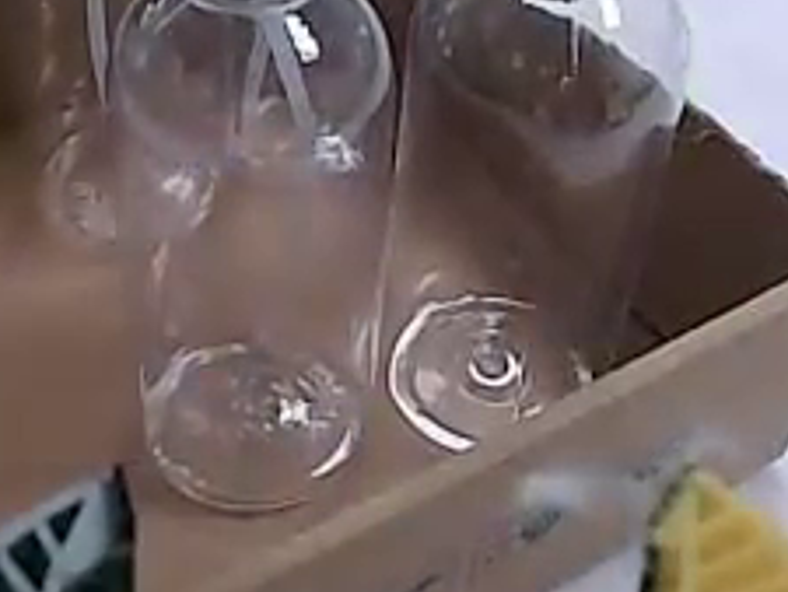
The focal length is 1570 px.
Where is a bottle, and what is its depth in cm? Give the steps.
Position in the image: (250, 89)
Endpoints: (113, 73), (390, 73)
Span in pixels = 390 − 113 = 277 px
Real span ≈ 4.1 cm
Distance = focal length × real span ÷ span in pixels = 1570 × 4.1 ÷ 277 = 23.2 cm
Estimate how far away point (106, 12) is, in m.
0.293
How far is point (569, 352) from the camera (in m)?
0.291
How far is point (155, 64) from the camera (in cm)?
21.4
